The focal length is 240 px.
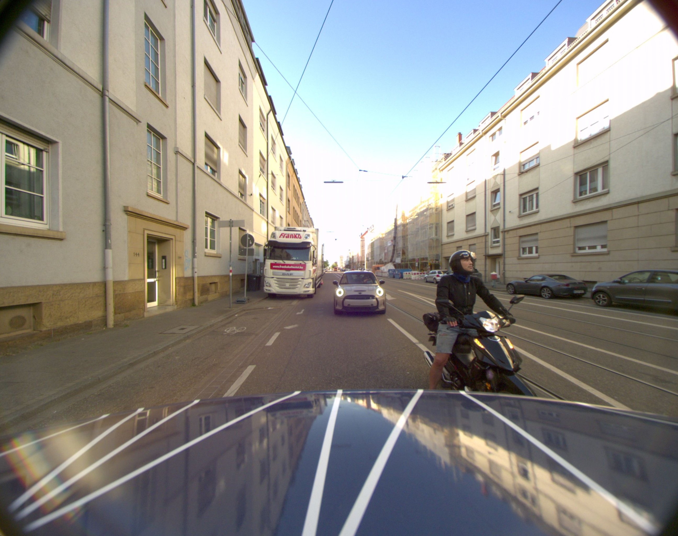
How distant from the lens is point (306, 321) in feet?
24.8

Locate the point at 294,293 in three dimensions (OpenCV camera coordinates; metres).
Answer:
(-2.19, 1.08, 11.48)

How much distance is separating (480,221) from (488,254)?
3532 millimetres

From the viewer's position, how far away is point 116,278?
587 centimetres

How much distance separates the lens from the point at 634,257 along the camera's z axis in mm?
11529

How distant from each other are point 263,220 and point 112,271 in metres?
13.6

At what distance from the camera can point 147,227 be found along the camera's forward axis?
22.6 ft

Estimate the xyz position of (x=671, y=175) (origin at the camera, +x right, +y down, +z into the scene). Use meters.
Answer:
(14.28, -4.09, 10.25)

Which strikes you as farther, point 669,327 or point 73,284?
point 669,327

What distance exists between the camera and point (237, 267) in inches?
533

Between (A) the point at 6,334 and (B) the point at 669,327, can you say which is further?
(B) the point at 669,327

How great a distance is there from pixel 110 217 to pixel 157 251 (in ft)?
7.21

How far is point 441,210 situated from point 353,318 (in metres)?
28.0

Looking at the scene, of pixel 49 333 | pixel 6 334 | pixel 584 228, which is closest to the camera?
pixel 6 334

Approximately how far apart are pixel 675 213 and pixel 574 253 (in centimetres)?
444

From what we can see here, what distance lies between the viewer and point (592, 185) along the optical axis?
44.7 feet

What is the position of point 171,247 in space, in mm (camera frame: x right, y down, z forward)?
(-5597, -779, 7893)

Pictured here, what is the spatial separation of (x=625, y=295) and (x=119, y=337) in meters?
16.0

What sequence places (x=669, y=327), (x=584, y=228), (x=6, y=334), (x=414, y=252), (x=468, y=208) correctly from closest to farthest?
(x=6, y=334) < (x=669, y=327) < (x=584, y=228) < (x=468, y=208) < (x=414, y=252)

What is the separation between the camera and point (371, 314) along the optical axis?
7212mm

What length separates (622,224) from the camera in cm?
1199

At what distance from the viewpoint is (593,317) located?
7933 mm

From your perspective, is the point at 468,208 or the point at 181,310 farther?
the point at 468,208
